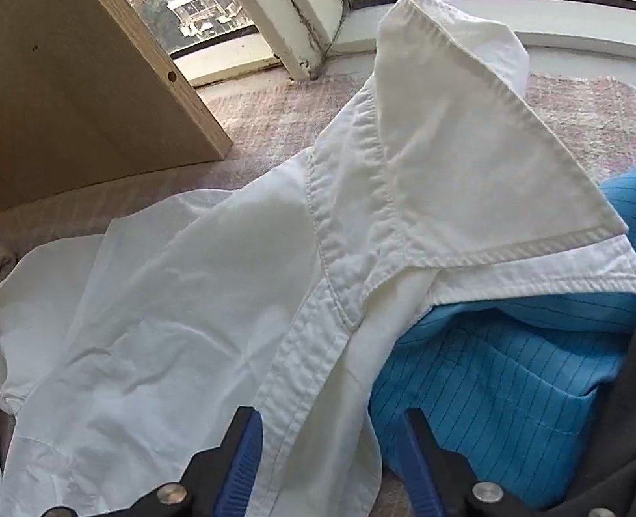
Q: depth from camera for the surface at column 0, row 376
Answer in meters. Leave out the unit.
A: 0.264
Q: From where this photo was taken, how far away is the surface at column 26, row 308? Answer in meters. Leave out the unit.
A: 0.271
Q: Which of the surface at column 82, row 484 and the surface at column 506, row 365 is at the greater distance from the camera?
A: surface at column 82, row 484
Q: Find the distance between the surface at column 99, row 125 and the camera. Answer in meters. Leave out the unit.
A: 0.266
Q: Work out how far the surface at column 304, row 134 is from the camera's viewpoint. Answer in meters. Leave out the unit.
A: 0.218
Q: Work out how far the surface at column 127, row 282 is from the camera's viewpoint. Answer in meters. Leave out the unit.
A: 0.206
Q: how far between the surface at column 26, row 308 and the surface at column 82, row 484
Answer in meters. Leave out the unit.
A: 0.178
